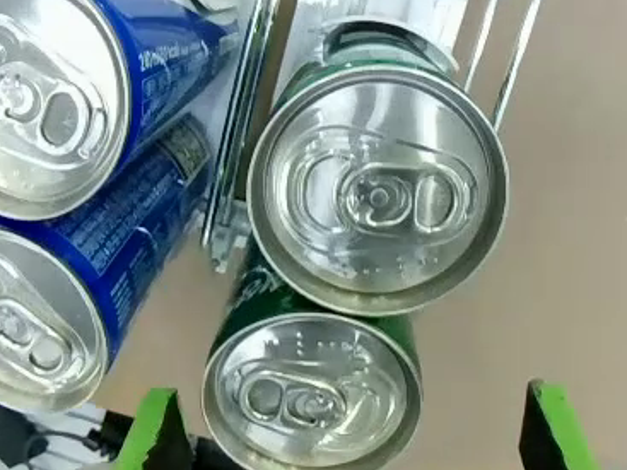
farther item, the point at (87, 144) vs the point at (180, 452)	point at (180, 452)
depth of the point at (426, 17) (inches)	9
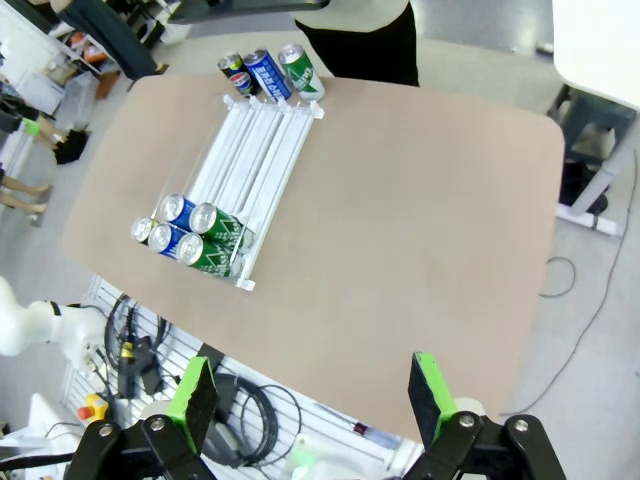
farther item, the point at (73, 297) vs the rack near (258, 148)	point at (73, 297)
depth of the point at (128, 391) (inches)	33
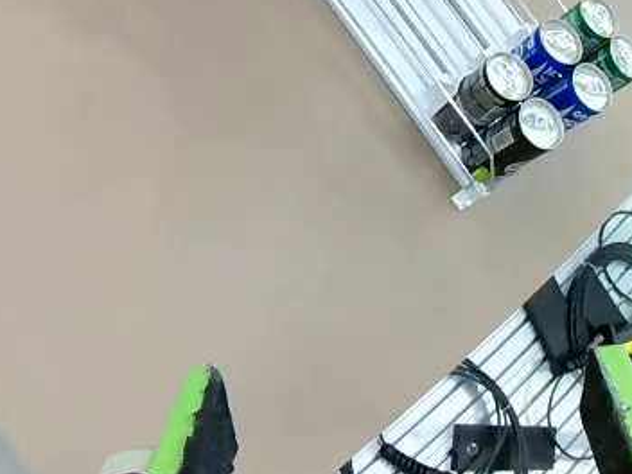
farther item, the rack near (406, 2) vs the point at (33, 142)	rack near (406, 2)
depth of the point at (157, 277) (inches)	22
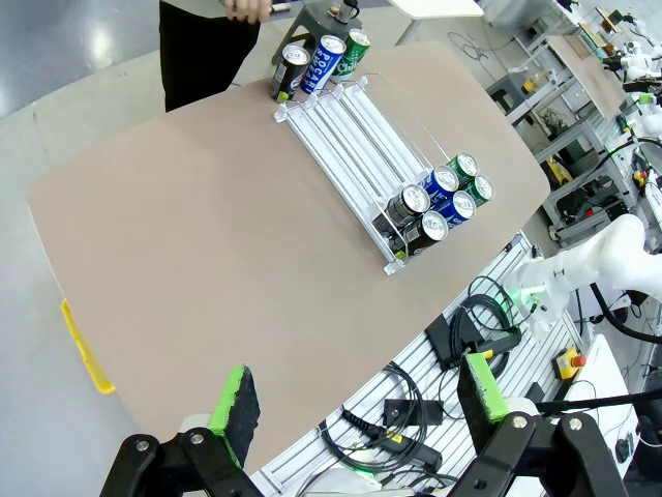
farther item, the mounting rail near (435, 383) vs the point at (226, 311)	mounting rail near (435, 383)
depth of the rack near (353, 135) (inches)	29
